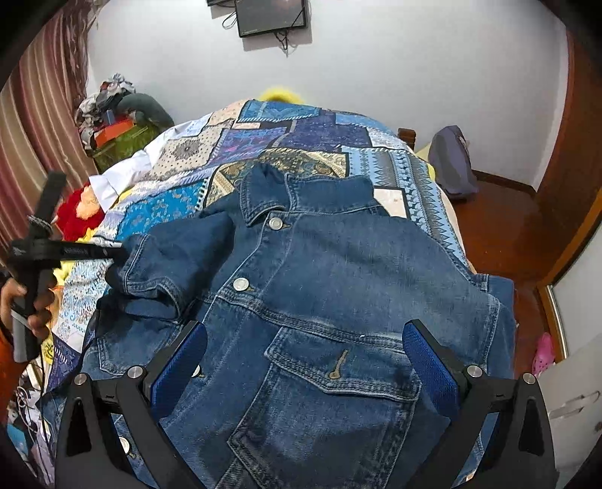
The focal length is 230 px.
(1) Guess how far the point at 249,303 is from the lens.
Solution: roughly 22.0 cm
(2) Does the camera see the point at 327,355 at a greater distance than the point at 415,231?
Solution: no
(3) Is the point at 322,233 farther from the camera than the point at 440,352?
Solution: yes
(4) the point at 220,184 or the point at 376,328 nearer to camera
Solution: the point at 376,328
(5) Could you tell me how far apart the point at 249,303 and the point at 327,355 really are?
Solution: roughly 9.1 cm
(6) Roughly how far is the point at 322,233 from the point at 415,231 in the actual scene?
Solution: roughly 10.8 cm
